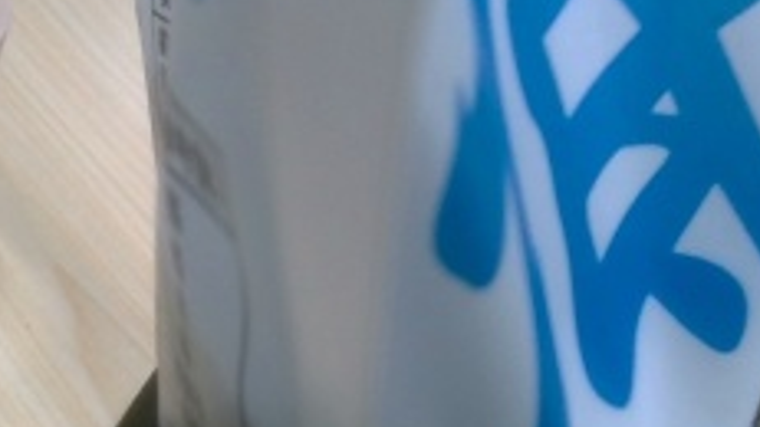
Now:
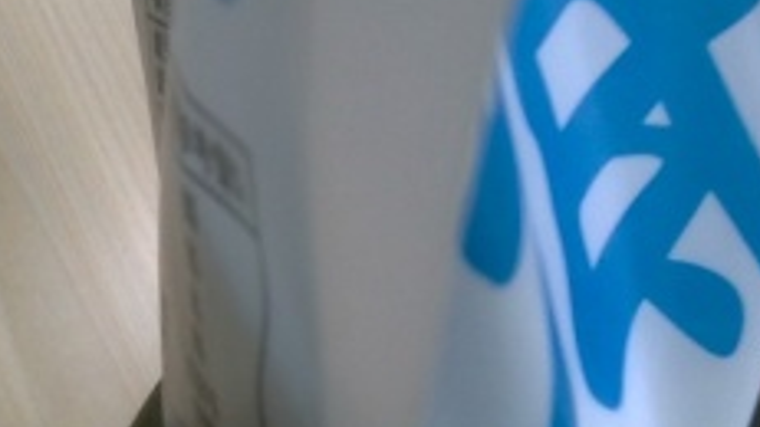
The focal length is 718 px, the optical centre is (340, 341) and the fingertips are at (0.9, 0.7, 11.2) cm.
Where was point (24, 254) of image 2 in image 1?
[103, 343]
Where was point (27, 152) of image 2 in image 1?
[89, 266]
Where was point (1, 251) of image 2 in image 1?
[84, 345]
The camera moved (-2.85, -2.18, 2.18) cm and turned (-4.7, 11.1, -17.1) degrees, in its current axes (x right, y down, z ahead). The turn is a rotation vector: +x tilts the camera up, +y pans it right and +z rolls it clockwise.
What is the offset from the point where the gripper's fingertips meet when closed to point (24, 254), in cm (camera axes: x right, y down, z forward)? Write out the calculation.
In image 1: (103, 343)
Lens distortion: small
With the camera's turn undone = (103, 343) rotated by (4.7, -11.1, 17.1) degrees = (-44, 184)
Parallax in y = 184 - 254 = -70 px
Pixels from centre = 184 - 341 = -157 px
Depth = (focal length * move down - pixels from centre * move ahead) / parallax = (718 * (-2.18) - (-157) * 2.18) / (-70) = (-1565.24 - (-342.26)) / (-70) = -1222.98 / (-70) = 17.5 cm
Right of the camera = (x - centre x) * depth / focal length = (24 - 340) * 17.5 / 718 = -7.7 cm
Down from the camera = (y - centre y) * depth / focal length = (254 - 341) * 17.5 / 718 = -2.1 cm
Offset = (right, down, depth) - fingertips = (-7.7, -2.1, 17.5) - (0.9, 0.7, 11.2) = (-8.6, -2.8, 6.3) cm
Would closing now pinch that exact spot? no
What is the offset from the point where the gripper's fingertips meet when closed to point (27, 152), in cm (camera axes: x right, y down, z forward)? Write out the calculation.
In image 1: (89, 266)
Lens distortion: small
With the camera's turn undone = (89, 266) rotated by (4.7, -11.1, 17.1) degrees = (-37, 96)
Parallax in x = -37 - 27 = -64 px
Pixels from centre = -37 - 340 = -377 px
Depth = (focal length * move right - pixels from centre * move ahead) / parallax = (718 * (-2.85) - (-377) * 2.18) / (-64) = (-2046.3 - (-821.86)) / (-64) = -1224.44 / (-64) = 19.1 cm
Right of the camera = (x - centre x) * depth / focal length = (27 - 340) * 19.1 / 718 = -8.3 cm
Down from the camera = (y - centre y) * depth / focal length = (152 - 341) * 19.1 / 718 = -5.0 cm
Offset = (right, down, depth) - fingertips = (-8.3, -5.0, 19.1) - (0.9, 0.7, 11.2) = (-9.2, -5.7, 7.9) cm
Would closing now pinch that exact spot? no
